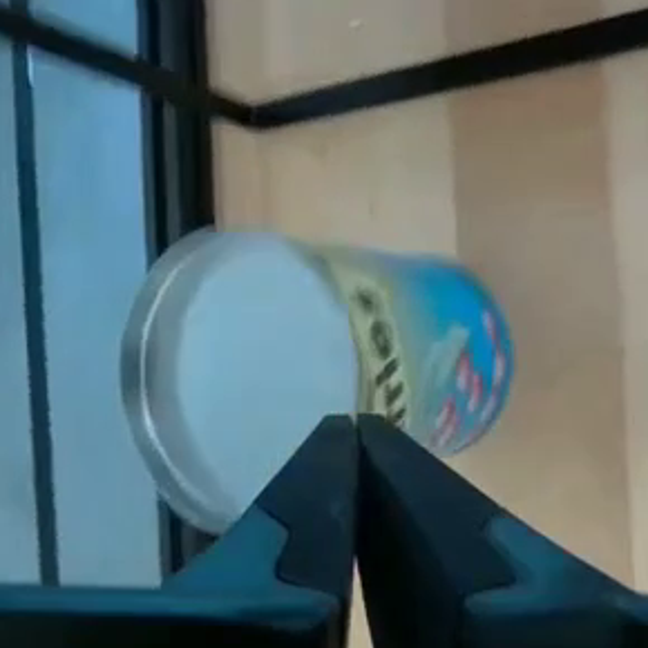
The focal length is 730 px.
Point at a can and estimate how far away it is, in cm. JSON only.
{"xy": [289, 334], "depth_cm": 15.9}
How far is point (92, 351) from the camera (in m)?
1.58
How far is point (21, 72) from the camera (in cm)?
172.7
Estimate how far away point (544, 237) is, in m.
0.22
